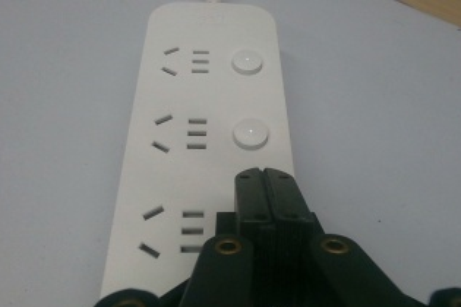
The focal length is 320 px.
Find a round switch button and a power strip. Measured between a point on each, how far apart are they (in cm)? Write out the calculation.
Round switch button: pixel (250, 132), depth: about 13.2 cm
Power strip: pixel (208, 132), depth: about 13.3 cm
Offset in the image plane: about 1.8 cm
Depth offset = 13.3 - 13.2 = 0.1 cm
Distance = sqrt(offset in the image plane^2 + depth offset^2) = sqrt(1.8^2 + 0.1^2) = 1.8 cm
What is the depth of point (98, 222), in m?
0.144
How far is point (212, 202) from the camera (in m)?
0.117
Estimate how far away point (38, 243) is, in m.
0.139
